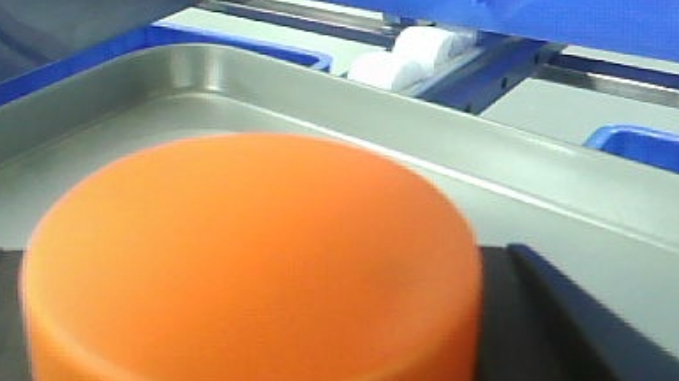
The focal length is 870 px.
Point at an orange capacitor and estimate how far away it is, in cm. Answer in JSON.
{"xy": [251, 307], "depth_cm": 7.6}
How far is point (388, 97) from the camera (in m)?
0.309
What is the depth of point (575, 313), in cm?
9.0
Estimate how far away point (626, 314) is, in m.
0.226
